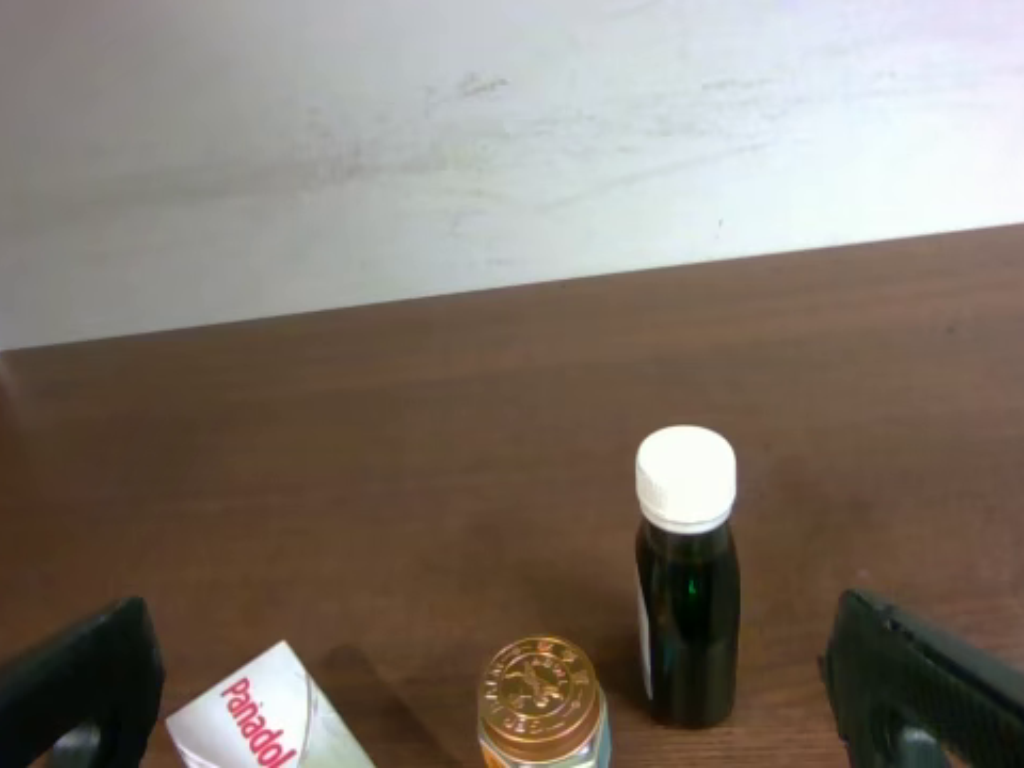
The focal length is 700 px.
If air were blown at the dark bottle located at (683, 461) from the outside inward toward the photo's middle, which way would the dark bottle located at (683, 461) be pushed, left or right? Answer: left
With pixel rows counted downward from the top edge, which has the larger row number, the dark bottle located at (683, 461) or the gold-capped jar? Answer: the gold-capped jar
